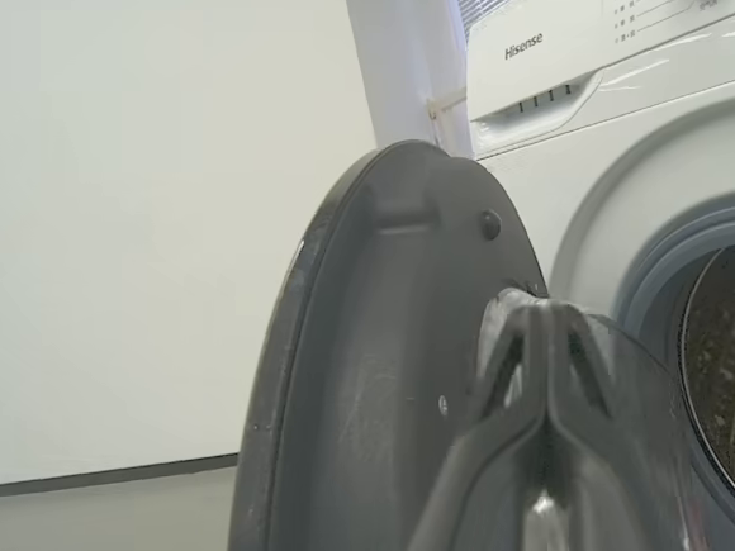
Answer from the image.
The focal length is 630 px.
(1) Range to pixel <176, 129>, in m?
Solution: 1.69m
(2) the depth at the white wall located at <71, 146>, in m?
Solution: 1.81m
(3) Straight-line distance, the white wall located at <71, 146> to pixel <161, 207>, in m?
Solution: 0.29m
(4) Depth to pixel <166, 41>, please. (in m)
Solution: 1.63m
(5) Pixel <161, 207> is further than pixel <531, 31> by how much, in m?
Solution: 1.32m
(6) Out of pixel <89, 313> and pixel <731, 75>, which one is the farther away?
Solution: Pixel <89, 313>
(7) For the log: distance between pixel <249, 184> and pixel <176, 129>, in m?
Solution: 0.23m
